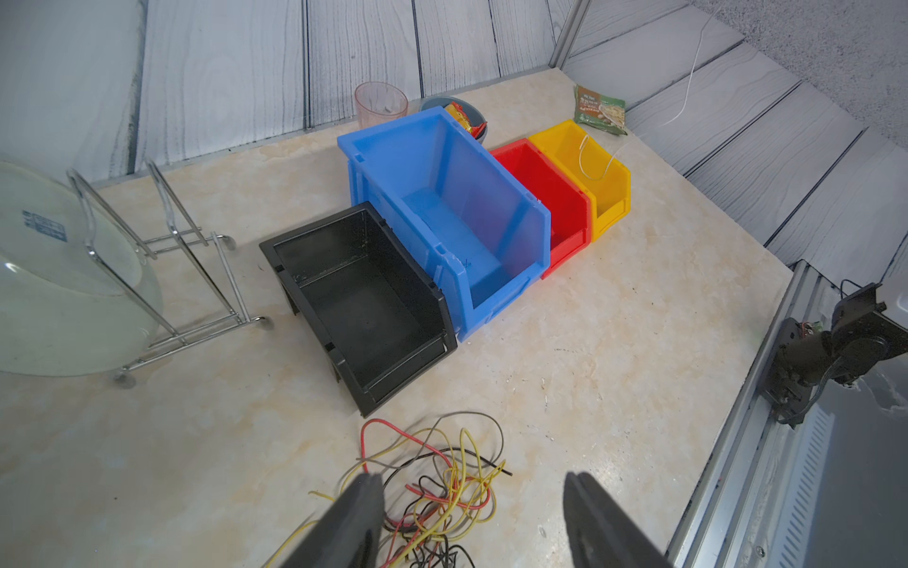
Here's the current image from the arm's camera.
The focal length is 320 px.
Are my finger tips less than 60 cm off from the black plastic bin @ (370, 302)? yep
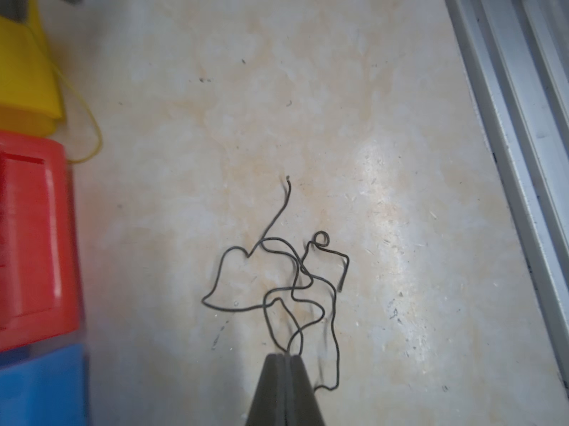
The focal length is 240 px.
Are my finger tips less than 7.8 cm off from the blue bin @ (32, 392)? nope
